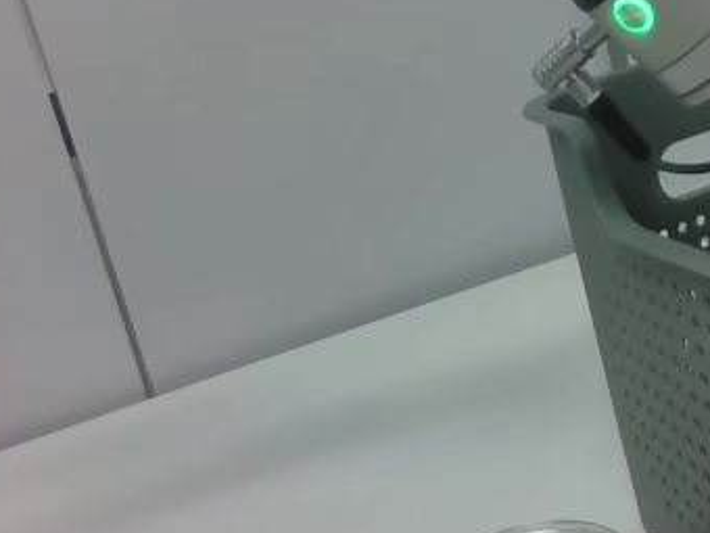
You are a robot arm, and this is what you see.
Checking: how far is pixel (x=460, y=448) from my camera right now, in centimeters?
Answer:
68.1
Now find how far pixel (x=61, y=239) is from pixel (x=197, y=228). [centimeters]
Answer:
9.0
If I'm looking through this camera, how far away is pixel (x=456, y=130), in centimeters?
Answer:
92.6
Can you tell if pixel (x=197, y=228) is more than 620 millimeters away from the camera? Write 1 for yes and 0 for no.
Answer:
1
